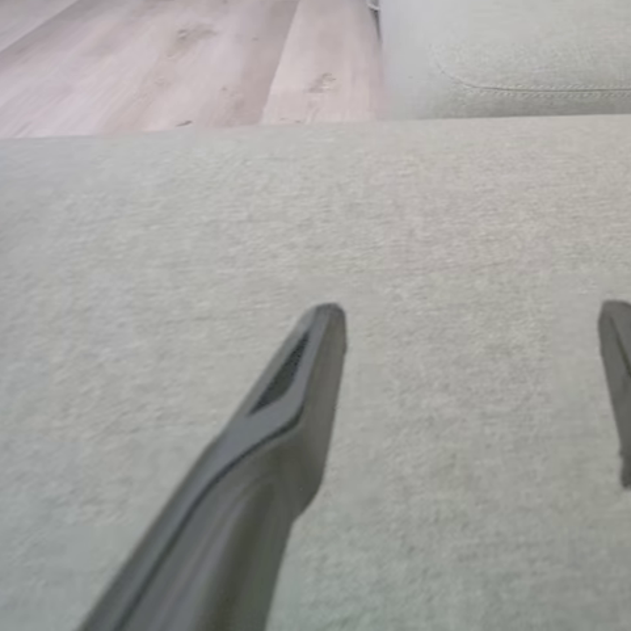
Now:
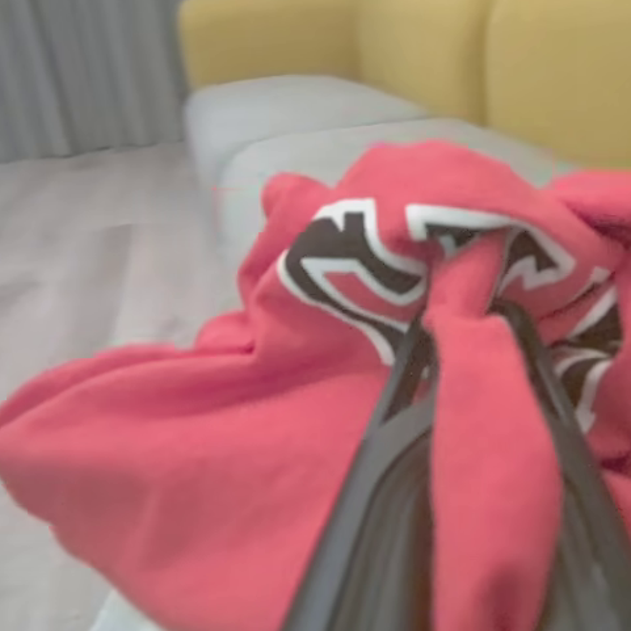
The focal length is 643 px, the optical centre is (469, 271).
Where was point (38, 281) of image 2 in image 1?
[213, 31]
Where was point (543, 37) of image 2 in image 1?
out of view
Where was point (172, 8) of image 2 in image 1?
out of view
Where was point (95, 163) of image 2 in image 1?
out of view
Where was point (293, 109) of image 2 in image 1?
out of view
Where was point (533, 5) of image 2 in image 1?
out of view
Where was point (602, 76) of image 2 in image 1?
out of view
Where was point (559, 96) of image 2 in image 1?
out of view
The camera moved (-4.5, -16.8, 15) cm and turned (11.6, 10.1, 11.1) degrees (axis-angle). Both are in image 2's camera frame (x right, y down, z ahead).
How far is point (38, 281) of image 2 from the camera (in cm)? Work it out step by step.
Match in image 1: (213, 31)
Lens distortion: too large to triangulate
Depth by eye ≈ 160.3 cm
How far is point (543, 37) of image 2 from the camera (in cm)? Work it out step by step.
Match in image 1: out of view, so can't triangulate
Depth by eye ≈ 121.6 cm
